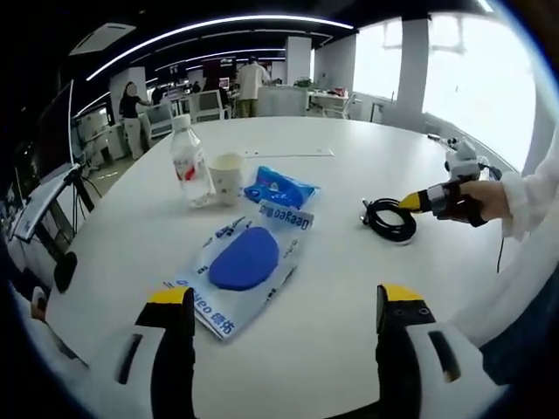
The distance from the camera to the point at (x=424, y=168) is 53.7 cm.
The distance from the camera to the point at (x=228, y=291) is 20.2 cm.
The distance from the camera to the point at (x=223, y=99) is 232.8 cm.
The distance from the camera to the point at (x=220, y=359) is 13.9 cm.
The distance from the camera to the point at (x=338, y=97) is 282.1 cm.
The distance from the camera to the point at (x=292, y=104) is 150.8 cm.
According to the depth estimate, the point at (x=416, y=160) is 59.2 cm from the camera.
